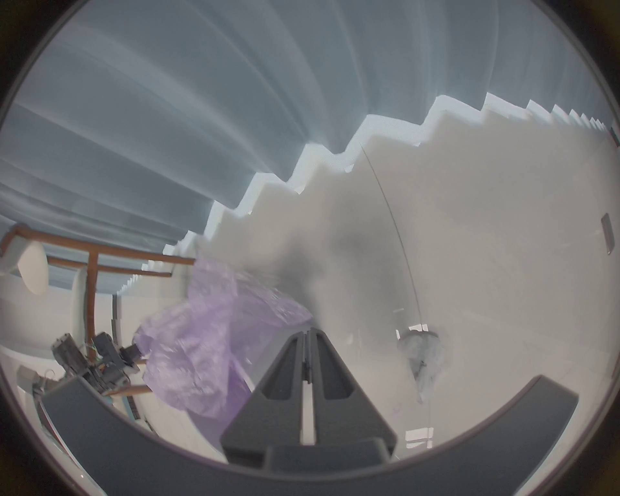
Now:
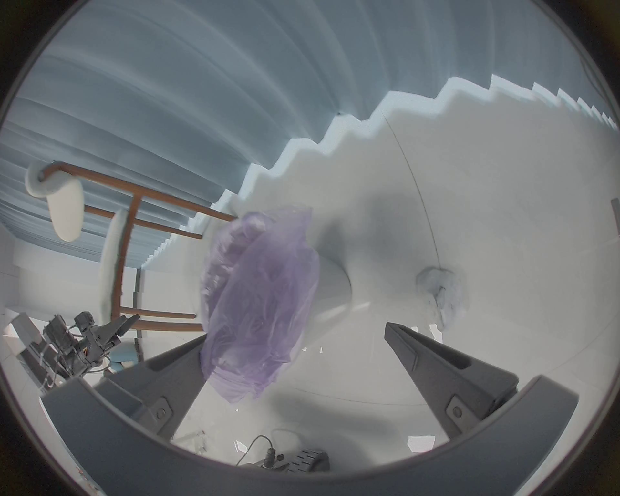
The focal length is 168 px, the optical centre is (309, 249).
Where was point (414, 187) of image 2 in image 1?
[396, 242]
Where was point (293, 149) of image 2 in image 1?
[259, 185]
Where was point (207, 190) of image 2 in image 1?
[170, 231]
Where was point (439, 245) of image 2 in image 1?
[422, 310]
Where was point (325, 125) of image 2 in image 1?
[293, 160]
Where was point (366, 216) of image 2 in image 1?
[342, 275]
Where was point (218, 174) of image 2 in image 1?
[179, 216]
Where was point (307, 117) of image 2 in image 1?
[270, 153]
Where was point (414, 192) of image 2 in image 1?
[396, 247]
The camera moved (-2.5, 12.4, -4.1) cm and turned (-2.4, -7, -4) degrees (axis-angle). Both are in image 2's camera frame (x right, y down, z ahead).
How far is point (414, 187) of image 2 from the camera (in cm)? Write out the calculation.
In image 1: (396, 242)
Lens distortion: too large to triangulate
Depth ≈ 32.7 cm
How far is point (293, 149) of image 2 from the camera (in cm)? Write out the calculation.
In image 1: (259, 185)
Lens distortion: too large to triangulate
Depth ≈ 54.1 cm
